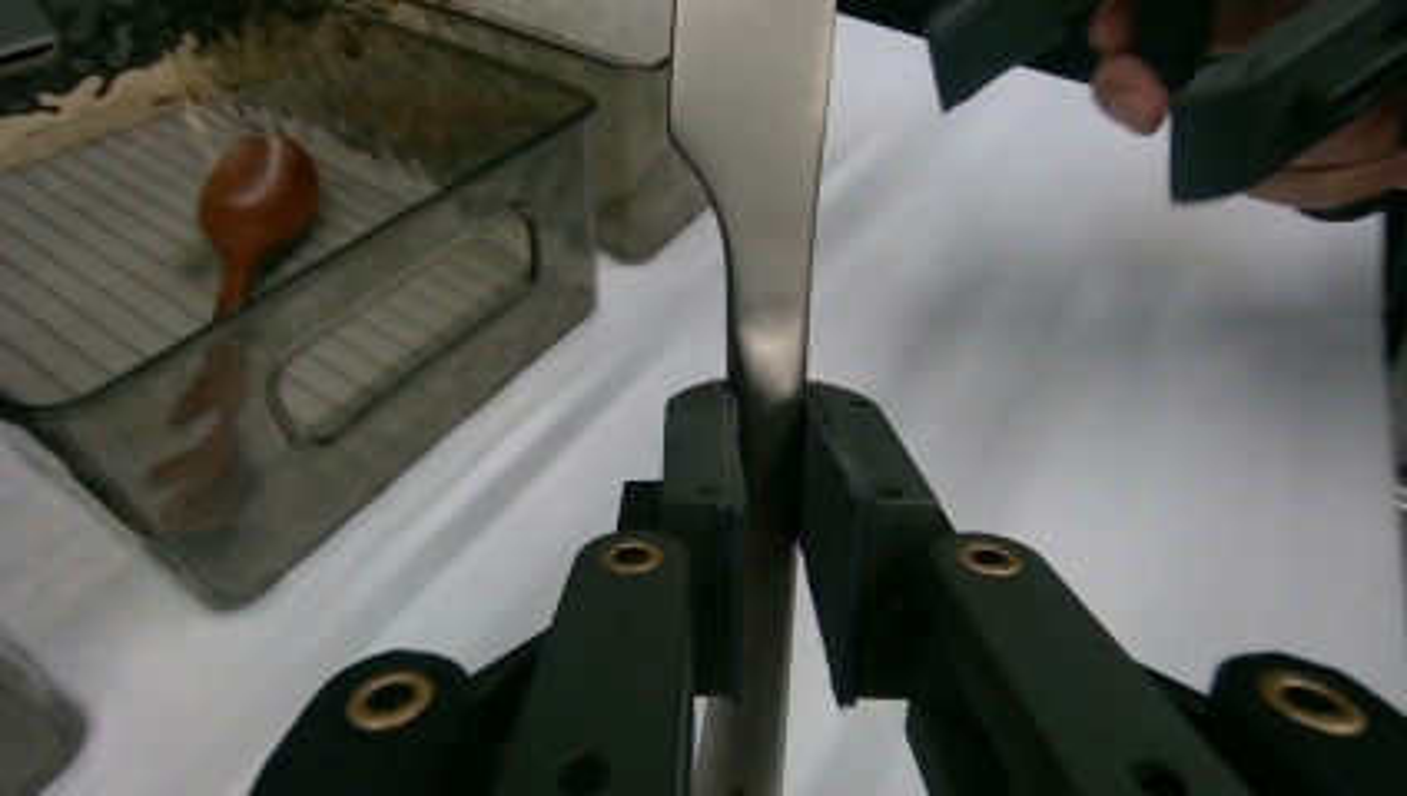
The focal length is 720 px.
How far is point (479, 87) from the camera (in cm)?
23.3
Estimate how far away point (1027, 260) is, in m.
0.303
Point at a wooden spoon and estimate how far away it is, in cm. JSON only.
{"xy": [260, 194], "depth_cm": 26.1}
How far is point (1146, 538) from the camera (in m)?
0.215
